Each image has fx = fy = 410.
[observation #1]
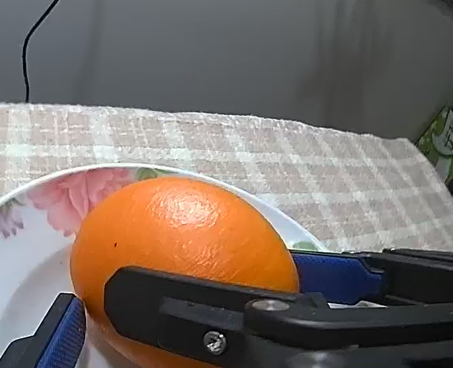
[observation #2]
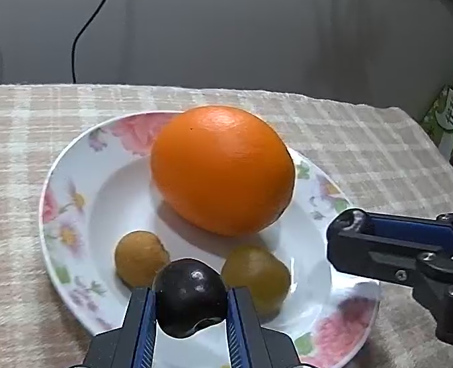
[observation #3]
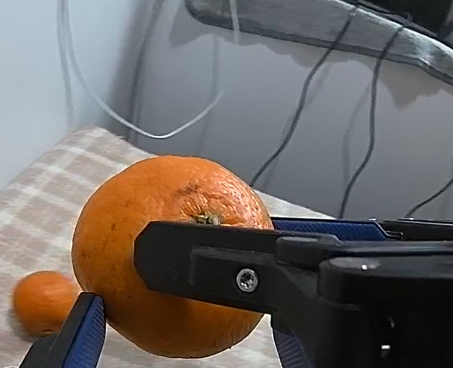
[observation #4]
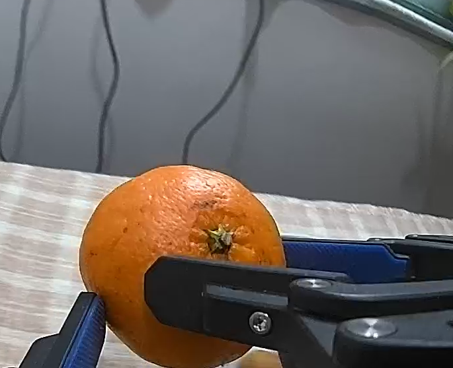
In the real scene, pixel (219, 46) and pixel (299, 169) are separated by 218 millimetres, point to point.
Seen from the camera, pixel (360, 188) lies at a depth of 623 millimetres.
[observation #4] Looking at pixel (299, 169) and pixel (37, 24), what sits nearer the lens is pixel (37, 24).
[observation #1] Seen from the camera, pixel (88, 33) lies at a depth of 383 millimetres.
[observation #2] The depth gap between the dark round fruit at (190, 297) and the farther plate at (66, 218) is 60 millimetres.
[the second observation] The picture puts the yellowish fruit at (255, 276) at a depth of 181 millimetres.
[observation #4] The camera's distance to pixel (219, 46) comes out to 451 millimetres.
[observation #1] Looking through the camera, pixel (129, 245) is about 114 millimetres away.
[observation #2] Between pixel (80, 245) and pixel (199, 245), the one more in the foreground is pixel (80, 245).
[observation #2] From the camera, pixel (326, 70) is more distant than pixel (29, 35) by 233 millimetres.
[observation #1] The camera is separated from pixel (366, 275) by 135 millimetres.
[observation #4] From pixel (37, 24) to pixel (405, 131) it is 522 millimetres.
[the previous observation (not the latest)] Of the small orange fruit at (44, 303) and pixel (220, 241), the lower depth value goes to pixel (220, 241).
